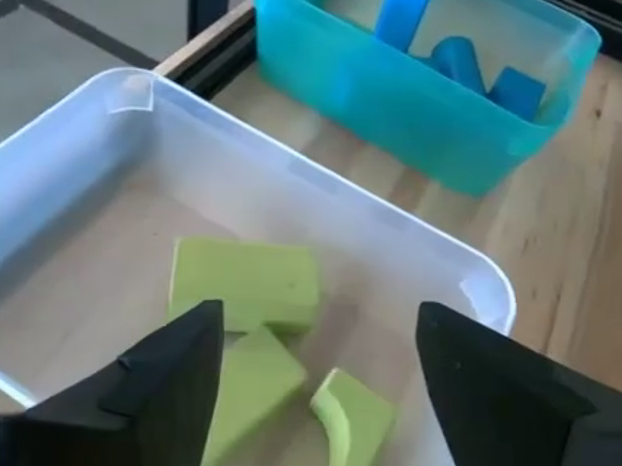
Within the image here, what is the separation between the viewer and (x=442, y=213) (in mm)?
279

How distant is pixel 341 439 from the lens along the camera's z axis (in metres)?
0.170

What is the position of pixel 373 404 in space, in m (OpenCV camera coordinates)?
(0.023, 0.064, 0.176)

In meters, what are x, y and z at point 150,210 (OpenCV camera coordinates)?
(-0.081, -0.011, 0.235)

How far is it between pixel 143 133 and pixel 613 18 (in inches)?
17.60

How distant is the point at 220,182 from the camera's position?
22.4cm

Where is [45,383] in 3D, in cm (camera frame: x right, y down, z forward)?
(-10.6, 6.0, 18.1)

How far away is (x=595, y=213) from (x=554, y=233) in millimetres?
41

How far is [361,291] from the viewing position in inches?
9.05

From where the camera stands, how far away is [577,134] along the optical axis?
351 millimetres

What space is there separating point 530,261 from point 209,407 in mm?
234

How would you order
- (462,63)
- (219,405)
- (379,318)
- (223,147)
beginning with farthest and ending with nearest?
(462,63) → (379,318) → (223,147) → (219,405)

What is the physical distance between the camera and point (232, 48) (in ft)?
0.996

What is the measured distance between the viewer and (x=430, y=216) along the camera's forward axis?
276 millimetres

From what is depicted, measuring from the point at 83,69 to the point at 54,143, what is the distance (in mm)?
1462

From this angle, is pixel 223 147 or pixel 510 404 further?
pixel 223 147

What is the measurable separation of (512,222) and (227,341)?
0.187 meters

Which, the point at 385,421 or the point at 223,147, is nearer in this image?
the point at 385,421

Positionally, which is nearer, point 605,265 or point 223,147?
point 223,147

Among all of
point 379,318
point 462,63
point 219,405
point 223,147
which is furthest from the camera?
point 462,63

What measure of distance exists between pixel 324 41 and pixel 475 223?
0.135 meters

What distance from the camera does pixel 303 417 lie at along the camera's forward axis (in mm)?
195

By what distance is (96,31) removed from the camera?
154.7 centimetres
